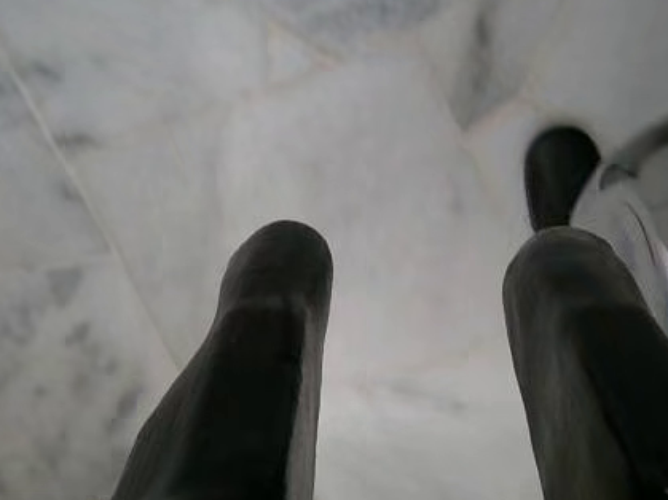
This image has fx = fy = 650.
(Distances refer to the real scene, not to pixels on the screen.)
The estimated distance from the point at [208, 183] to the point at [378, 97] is 191 mm.
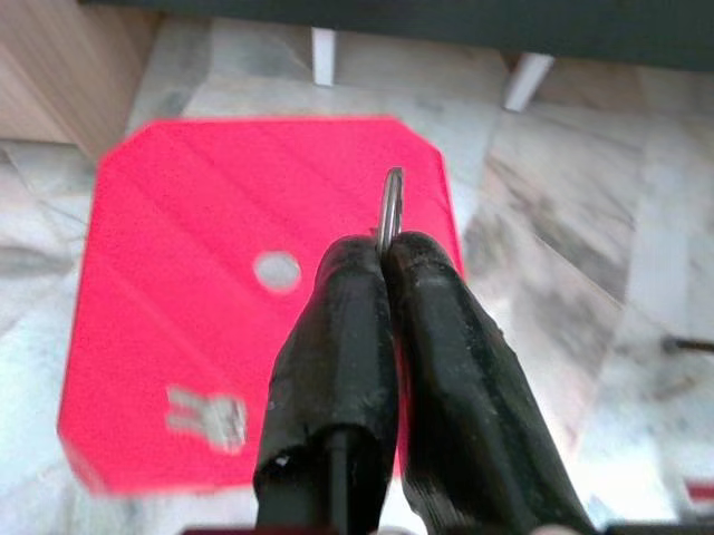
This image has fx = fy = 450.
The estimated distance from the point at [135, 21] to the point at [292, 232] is 774 mm.
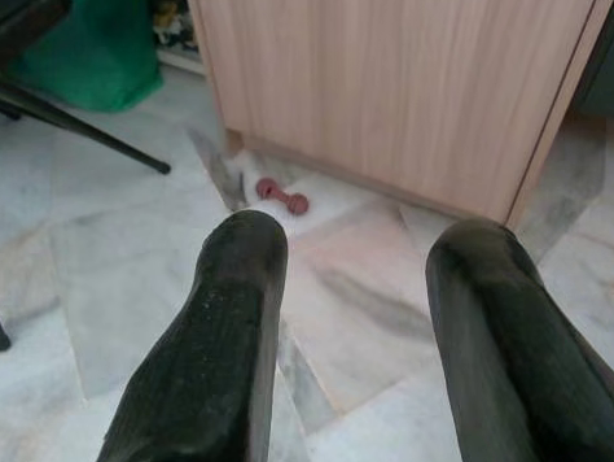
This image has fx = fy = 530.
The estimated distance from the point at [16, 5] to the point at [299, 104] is 430 mm.
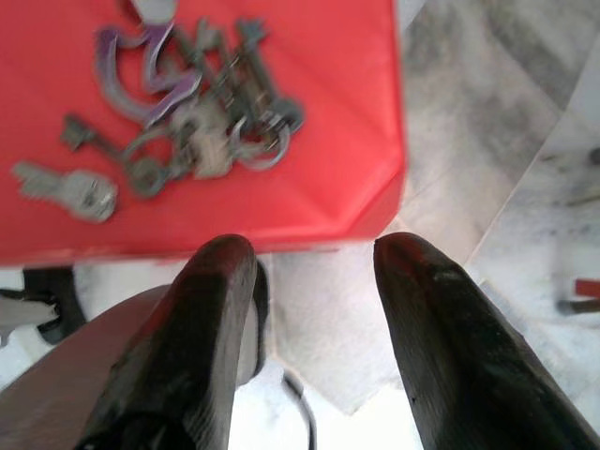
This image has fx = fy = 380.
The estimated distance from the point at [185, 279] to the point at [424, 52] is 696 mm.
